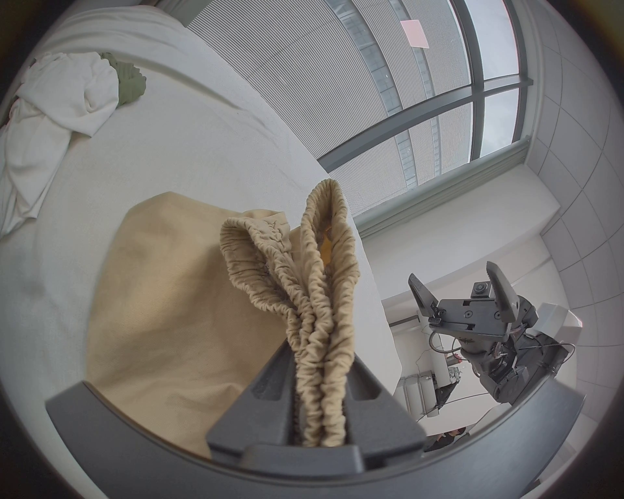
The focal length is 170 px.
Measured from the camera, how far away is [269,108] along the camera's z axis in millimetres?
696

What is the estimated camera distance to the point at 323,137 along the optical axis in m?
1.133

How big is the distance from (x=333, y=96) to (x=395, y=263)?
170.7 cm

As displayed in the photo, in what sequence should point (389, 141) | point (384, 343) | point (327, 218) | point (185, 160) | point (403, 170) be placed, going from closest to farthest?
1. point (327, 218)
2. point (185, 160)
3. point (384, 343)
4. point (389, 141)
5. point (403, 170)

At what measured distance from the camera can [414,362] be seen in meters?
1.847

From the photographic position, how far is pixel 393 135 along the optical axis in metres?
1.032

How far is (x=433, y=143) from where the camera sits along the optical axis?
1.103 metres

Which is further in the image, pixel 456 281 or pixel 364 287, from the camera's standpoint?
pixel 456 281

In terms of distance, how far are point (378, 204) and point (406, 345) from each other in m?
1.959

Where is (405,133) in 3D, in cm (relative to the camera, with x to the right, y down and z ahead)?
(73.2, -90.6, 103.8)

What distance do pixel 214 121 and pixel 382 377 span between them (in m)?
0.904

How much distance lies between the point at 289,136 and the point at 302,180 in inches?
14.71

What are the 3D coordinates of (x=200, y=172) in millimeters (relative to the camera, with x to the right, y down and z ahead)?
(-169, -118, 214)

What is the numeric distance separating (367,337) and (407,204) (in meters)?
1.496

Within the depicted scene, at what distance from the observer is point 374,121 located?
1060 mm

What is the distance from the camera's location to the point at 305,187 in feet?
1.942

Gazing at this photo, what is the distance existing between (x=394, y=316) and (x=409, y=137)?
217.4 centimetres

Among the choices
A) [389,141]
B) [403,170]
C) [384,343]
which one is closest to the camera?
[384,343]

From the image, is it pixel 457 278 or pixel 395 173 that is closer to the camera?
pixel 395 173

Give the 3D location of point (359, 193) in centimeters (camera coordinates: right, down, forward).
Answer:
(46.2, -53.6, 152.6)

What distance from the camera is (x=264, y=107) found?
619 mm

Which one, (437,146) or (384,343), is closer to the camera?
(384,343)

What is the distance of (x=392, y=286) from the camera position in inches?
69.87
